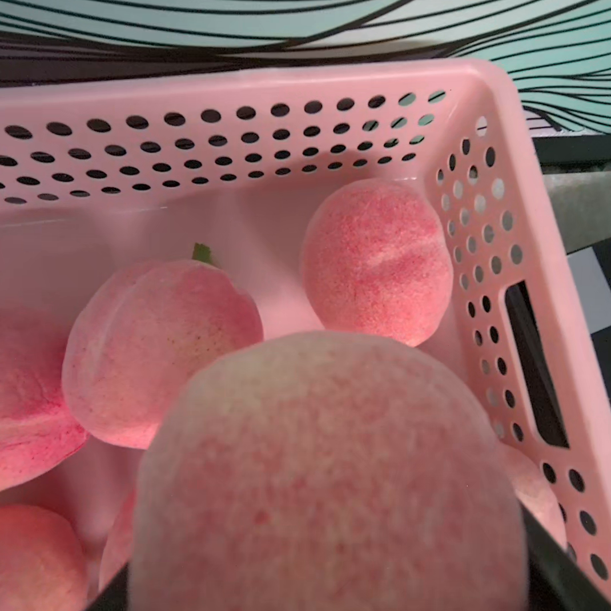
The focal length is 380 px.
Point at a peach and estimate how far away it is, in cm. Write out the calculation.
Location: (377, 260)
Opposite edges: (303, 243), (451, 273)
Apparent size = sqrt((451 - 303)^2 + (273 - 243)^2) = 151 px
True size ≈ 6.7 cm
Distance = focal length * true size / apparent size = 380 * 6.7 / 151 = 16.9 cm
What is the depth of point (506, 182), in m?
0.17
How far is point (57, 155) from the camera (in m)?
0.17
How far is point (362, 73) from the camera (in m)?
0.16
